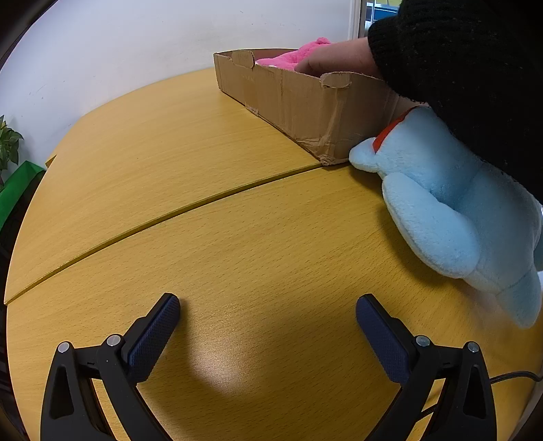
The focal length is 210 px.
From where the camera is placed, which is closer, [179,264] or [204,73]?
[179,264]

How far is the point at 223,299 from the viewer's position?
0.377ft

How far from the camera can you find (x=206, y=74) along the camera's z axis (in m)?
0.54

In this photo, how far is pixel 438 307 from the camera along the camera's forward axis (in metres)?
0.10

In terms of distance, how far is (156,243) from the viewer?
0.14 m

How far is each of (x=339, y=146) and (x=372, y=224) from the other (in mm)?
72

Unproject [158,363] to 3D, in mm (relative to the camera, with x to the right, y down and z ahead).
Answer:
(-64, 80, 86)

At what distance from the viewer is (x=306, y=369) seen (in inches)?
3.50

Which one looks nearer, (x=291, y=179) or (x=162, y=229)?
(x=162, y=229)

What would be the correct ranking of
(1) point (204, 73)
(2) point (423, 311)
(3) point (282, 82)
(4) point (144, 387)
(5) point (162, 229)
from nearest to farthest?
(4) point (144, 387) < (2) point (423, 311) < (5) point (162, 229) < (3) point (282, 82) < (1) point (204, 73)

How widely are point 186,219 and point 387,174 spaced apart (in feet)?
0.50

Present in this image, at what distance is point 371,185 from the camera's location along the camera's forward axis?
0.594 feet

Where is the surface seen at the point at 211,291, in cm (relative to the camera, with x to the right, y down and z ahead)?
(-3.6, 4.2, 11.8)

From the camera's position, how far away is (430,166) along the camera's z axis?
112 millimetres

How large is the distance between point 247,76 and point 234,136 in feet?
0.31

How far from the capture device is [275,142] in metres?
0.22

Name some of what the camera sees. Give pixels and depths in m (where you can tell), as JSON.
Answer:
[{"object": "black sleeve", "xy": [470, 66]}, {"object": "desk", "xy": [210, 210], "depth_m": 0.158}, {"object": "light blue plush", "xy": [449, 203]}, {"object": "cardboard box", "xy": [299, 100], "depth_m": 0.169}]

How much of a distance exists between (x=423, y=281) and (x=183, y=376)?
0.17m
